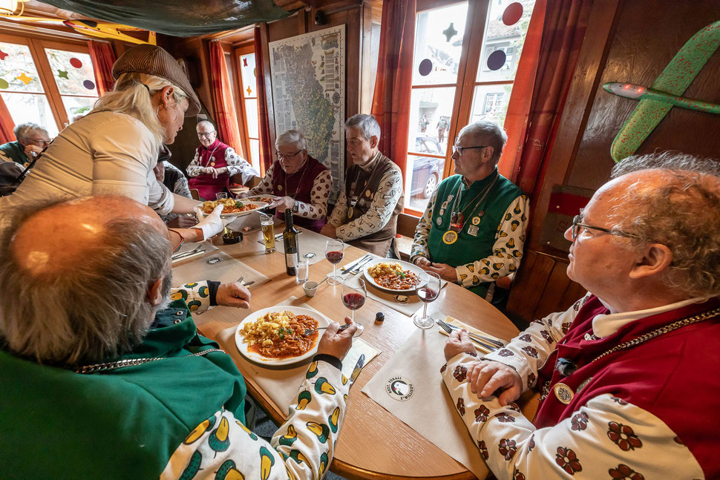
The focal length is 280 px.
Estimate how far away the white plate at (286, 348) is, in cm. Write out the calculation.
Edges: (237, 326), (328, 325)
True size parallel to the image plane ≈ 34.6 cm
Apparent size = √((328 − 237)² + (326 − 325)²) = 91 px
Depth = focal length × true size / apparent size = 280 × 34.6 / 91 = 106.5 cm
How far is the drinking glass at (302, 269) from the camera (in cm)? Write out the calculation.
Edges: (305, 257), (303, 283)
True size parallel to the image plane ≈ 13.6 cm
Apparent size = √((305 − 303)² + (283 − 257)²) = 26 px
Depth = focal length × true size / apparent size = 280 × 13.6 / 26 = 146.5 cm
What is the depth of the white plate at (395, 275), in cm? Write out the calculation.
Edges: (362, 270), (427, 281)
True size parallel to the image plane ≈ 37.4 cm
Apparent size = √((427 − 362)² + (281 − 270)²) = 66 px
Depth = focal length × true size / apparent size = 280 × 37.4 / 66 = 158.7 cm
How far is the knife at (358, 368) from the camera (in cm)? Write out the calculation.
Edges: (364, 354), (351, 382)
True size parallel to the image plane ≈ 10.3 cm
Apparent size = √((364 − 351)² + (382 − 354)²) = 31 px
Depth = focal length × true size / apparent size = 280 × 10.3 / 31 = 93.0 cm
